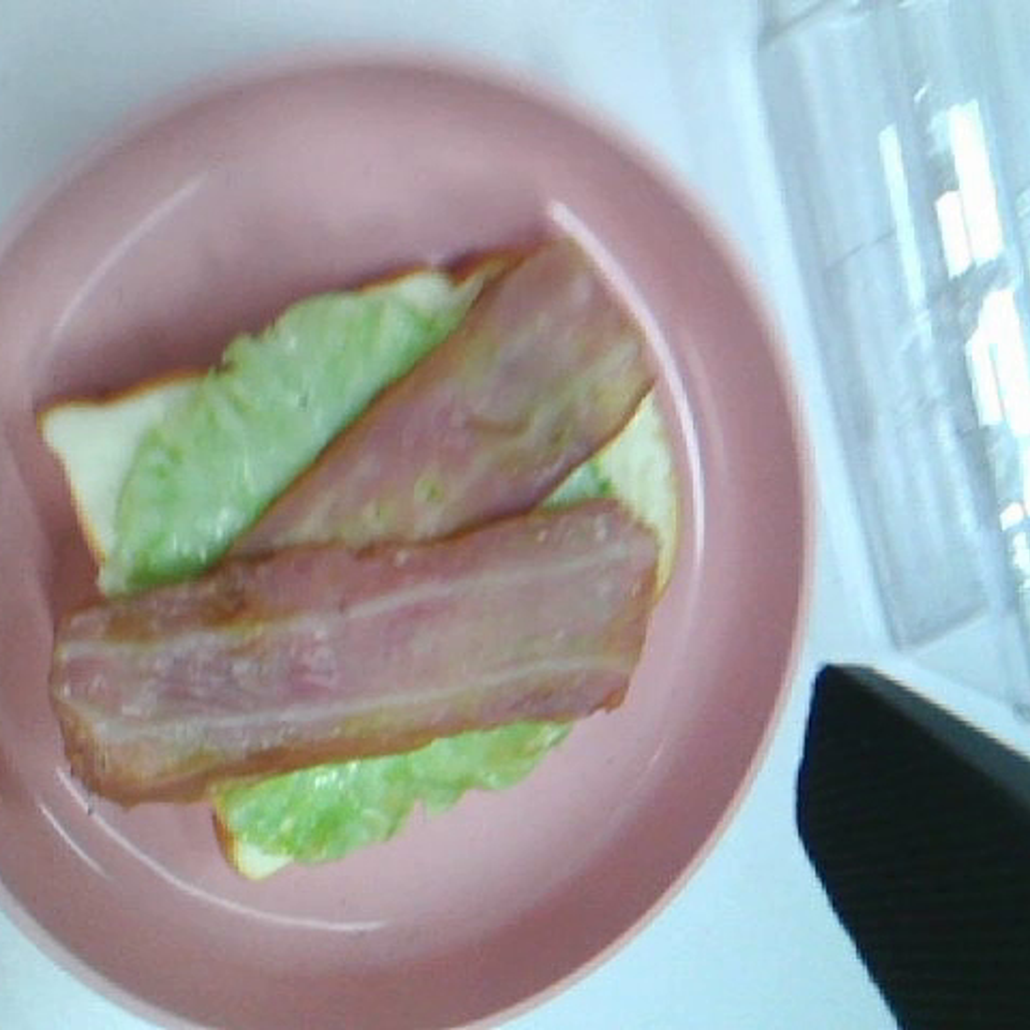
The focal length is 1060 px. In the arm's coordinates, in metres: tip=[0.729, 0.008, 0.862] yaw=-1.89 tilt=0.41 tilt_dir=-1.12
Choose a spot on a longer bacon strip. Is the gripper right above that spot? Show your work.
Longer bacon strip: pixel (301, 655)
Where the gripper would land: (221, 585)
Error right in the image ≈ 0.016 m
Error up in the image ≈ -0.015 m
Image right, in the arm's axes = (cos(yaw), sin(yaw)) = (cos(-1.89), sin(-1.89)) = (-0.314, -0.949)
Image up, in the arm's axes = (-sin(yaw), cos(yaw)) = (0.949, -0.314)
Move = error right * image right + error up * image up = 0.016 * (-0.314, -0.949) + (-0.015) * (0.949, -0.314) = (-0.019, -0.010) m
Target = tip + move = (0.729, 0.008) + (-0.019, -0.010) = (0.710, -0.002) m
Length of the move = sqrt((-0.019)^2 + (-0.010)^2) = 0.021 m
Lined up (within 0.02 m)? 0.021 >= 0.02, so no
